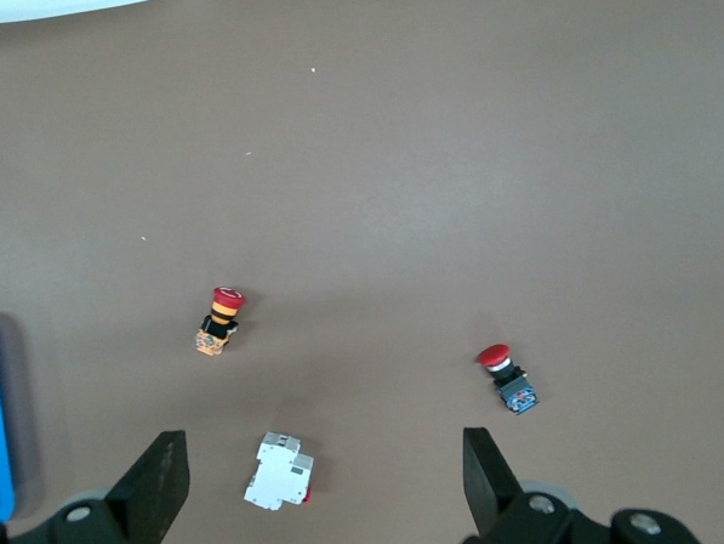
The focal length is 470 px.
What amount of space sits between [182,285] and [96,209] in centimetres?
14.3

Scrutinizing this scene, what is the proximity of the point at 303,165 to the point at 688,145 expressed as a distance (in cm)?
46.5

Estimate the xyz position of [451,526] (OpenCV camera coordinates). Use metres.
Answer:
(0.112, 0.318, 0.589)

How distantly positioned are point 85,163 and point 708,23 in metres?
0.772

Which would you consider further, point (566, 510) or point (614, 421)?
point (614, 421)

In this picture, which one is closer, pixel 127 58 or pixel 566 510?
pixel 566 510

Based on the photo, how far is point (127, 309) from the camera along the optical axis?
0.579 metres

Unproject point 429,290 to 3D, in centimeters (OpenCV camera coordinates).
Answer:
(8.2, 2.3, 57.5)

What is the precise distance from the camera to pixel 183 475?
0.146m

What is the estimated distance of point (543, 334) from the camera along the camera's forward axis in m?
0.577

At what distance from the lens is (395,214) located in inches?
22.49

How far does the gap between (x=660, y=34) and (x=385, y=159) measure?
14.21 inches

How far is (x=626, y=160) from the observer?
56.5 centimetres

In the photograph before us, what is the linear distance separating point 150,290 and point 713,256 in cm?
69.0

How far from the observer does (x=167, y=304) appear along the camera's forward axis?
57.8 centimetres

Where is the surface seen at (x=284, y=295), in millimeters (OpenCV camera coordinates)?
(-96, 29, 577)

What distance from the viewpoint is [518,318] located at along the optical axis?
0.576 m

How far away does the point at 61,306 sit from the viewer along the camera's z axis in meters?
0.579

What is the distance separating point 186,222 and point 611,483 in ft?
2.029

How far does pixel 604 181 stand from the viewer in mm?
567

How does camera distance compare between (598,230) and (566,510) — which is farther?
(598,230)
